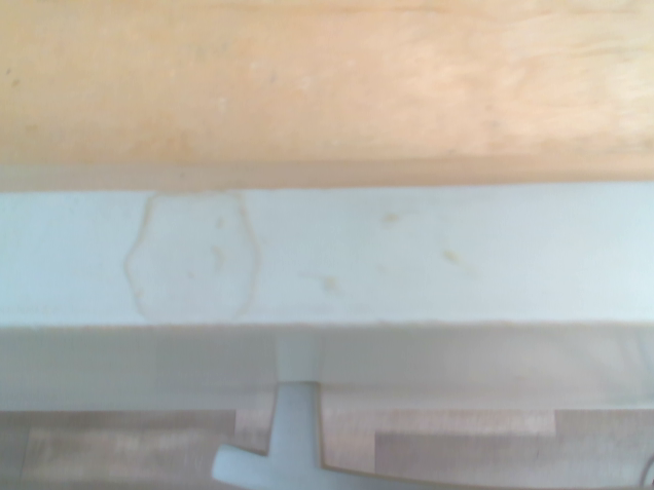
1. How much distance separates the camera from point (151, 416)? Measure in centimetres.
90.6 cm
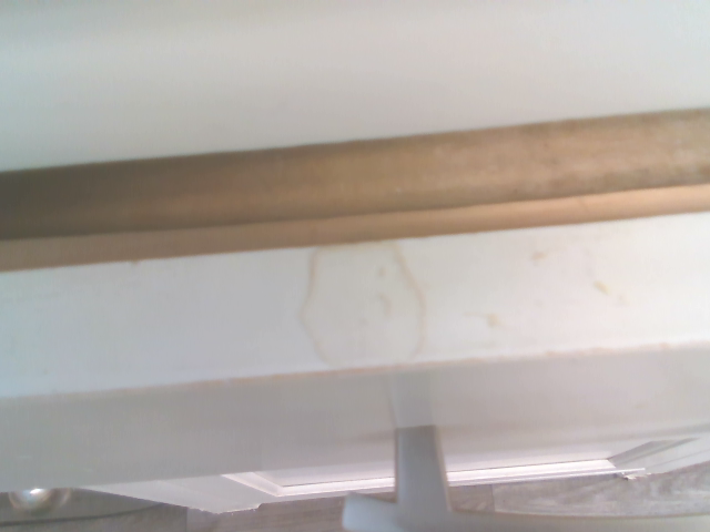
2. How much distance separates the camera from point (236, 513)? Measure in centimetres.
89.7 cm
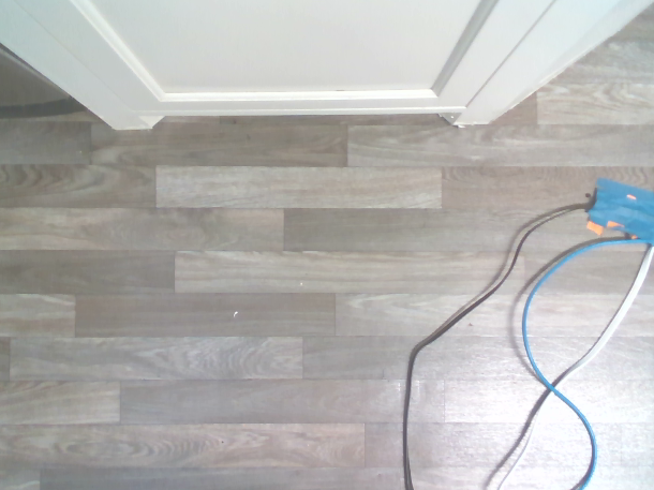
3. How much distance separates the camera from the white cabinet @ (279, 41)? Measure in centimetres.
72.7 cm
